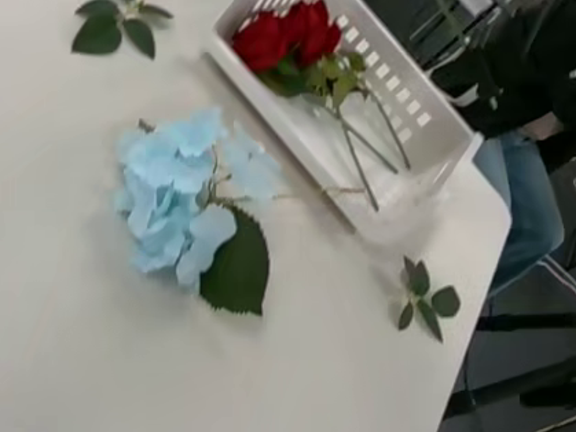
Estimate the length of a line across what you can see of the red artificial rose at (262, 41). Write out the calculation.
Real span ~ 6.1 cm
Endpoints: (248, 25), (279, 60)
Apparent span = sqrt((279 - 248)**2 + (60 - 25)**2) = 47 px
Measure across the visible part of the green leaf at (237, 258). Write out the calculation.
Real span ~ 8.8 cm
Endpoints: (228, 310), (246, 214)
Apparent span = sqrt((246 - 228)**2 + (310 - 214)**2) = 98 px
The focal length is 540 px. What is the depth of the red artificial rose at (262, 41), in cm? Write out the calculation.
Distance from the camera = focal length * real span / apparent span = 540 * 6.1 / 47 = 70.1 cm
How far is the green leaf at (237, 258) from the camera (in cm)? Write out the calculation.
Distance from the camera = focal length * real span / apparent span = 540 * 8.8 / 98 = 48.5 cm
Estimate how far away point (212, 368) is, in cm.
46.6
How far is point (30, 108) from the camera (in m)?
0.494
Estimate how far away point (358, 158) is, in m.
0.785
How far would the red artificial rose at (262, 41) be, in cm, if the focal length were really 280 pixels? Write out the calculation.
Distance from the camera = focal length * real span / apparent span = 280 * 6.1 / 47 = 36.3 cm
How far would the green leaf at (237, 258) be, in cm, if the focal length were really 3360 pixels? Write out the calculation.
Distance from the camera = focal length * real span / apparent span = 3360 * 8.8 / 98 = 301.7 cm
